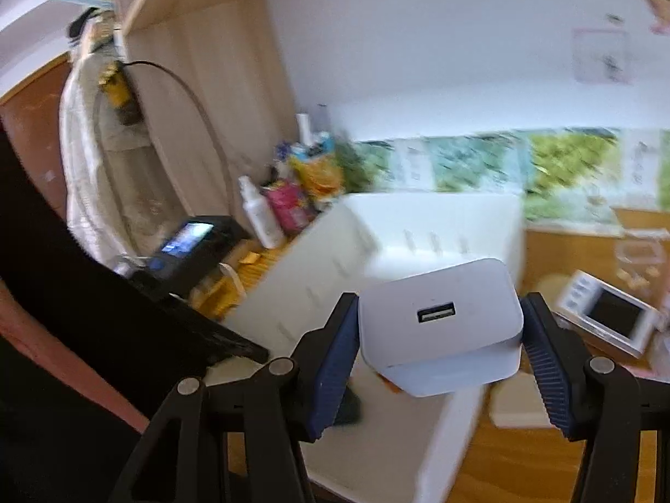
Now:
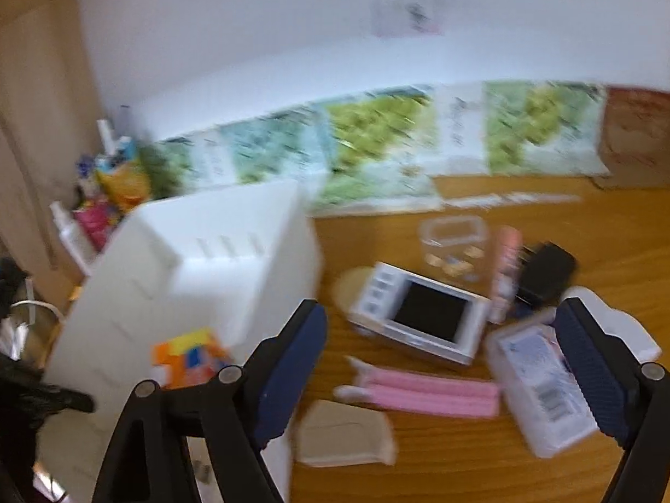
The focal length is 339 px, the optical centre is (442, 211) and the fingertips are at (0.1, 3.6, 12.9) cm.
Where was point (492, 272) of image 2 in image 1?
[663, 290]
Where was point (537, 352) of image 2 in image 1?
out of view
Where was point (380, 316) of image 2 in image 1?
[578, 311]
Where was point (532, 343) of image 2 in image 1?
out of view
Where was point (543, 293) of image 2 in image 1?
out of view
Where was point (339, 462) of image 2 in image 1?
[521, 424]
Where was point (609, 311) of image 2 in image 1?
out of view
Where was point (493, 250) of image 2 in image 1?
[666, 272]
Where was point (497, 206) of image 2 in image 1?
[665, 239]
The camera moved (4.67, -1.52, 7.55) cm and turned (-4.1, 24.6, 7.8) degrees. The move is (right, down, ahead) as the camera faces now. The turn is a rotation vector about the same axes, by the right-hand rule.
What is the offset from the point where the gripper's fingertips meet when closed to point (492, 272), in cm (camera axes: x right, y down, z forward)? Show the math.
Match in image 1: (663, 290)
Lens distortion: too large to triangulate
Estimated depth ≈ 25.3 cm
Right of the camera = (x − centre x) × depth ÷ focal length = (492 − 442) × 25.3 ÷ 339 = 3.7 cm
Down from the camera = (y − centre y) × depth ÷ focal length = (272 − 211) × 25.3 ÷ 339 = 4.6 cm
Offset = (right, down, depth) − fingertips = (3.7, 4.6, 25.3) − (0.1, 3.6, 12.9) = (3.6, 1.0, 12.4) cm
Would the fingertips close on that exact spot? no
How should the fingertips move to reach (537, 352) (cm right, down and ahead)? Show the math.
Match in image 1: out of view, so can't triangulate
Estimated depth ≈ 19.4 cm
Right of the camera ≈ 6.0 cm
Down from the camera ≈ 8.9 cm
Offset = (right, down, depth) − fingertips = (6.0, 8.9, 19.4) − (0.1, 3.6, 12.9) = (5.9, 5.3, 6.5) cm
Would the fingertips close on that exact spot? no
